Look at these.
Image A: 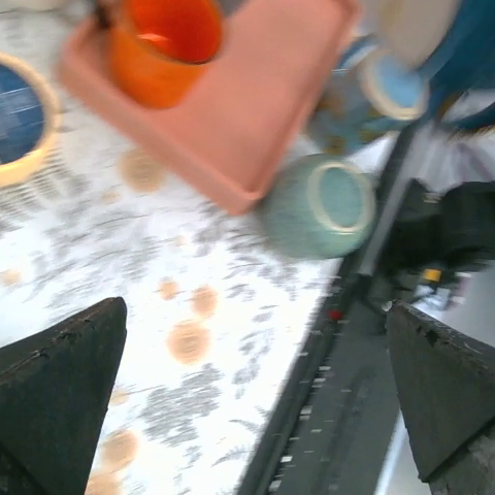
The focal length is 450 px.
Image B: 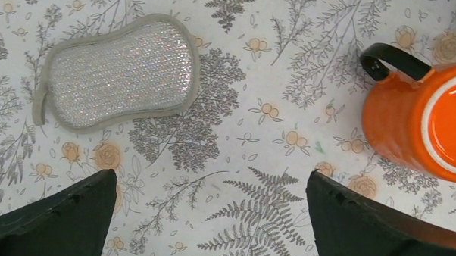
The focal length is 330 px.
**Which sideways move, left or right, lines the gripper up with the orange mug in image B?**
Right

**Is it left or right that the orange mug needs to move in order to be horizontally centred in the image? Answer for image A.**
Right

